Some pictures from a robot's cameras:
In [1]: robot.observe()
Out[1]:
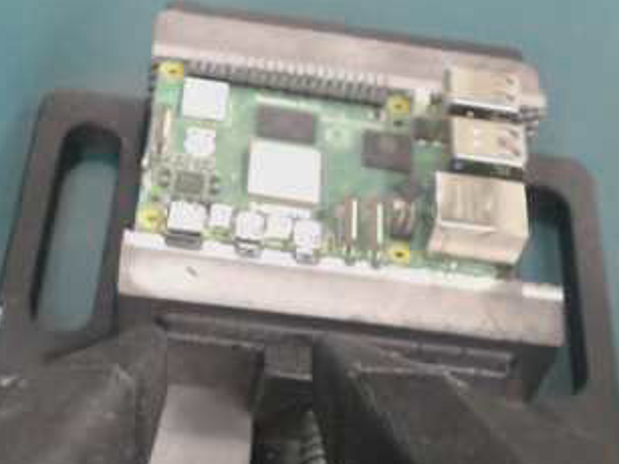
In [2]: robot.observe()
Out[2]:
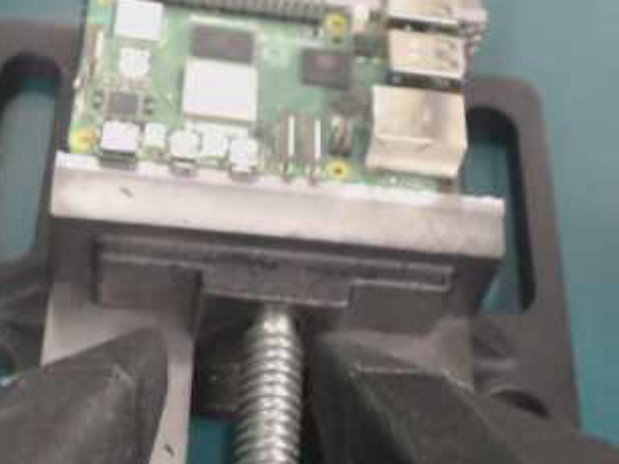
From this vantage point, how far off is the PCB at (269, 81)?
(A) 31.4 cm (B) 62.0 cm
A
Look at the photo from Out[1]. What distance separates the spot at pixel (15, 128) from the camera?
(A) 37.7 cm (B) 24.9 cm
A
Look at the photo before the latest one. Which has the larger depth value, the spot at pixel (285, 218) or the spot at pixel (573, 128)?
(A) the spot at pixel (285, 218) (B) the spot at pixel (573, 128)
B
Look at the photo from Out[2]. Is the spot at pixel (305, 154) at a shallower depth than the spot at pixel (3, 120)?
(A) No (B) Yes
B
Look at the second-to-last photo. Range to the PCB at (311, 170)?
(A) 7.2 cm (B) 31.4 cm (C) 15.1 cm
B
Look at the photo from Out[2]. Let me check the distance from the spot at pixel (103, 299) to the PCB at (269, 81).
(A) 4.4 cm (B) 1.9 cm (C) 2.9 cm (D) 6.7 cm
D
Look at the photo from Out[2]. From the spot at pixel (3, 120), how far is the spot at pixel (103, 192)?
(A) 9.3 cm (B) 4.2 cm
A
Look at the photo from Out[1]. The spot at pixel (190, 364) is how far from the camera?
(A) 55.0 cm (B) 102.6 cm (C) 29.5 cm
C
